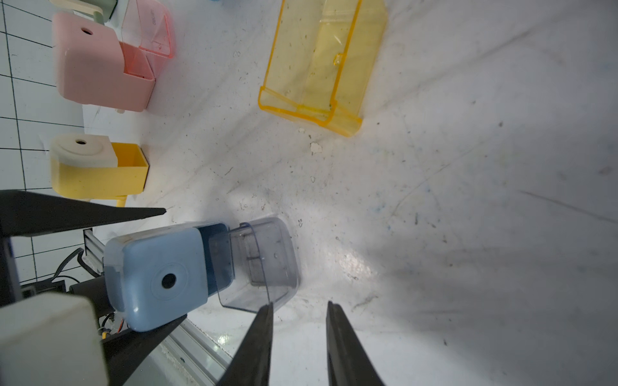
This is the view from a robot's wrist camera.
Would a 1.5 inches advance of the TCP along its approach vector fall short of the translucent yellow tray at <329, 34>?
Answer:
yes
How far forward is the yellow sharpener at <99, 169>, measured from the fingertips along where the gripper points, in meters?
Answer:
0.167
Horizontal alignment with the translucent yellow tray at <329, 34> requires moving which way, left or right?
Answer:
right
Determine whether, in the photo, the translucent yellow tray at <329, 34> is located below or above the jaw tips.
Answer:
above
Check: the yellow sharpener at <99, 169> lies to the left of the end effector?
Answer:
yes
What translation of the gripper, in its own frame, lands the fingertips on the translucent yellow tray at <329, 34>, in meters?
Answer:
0.016 to the right, then 0.109 up, then 0.089 forward
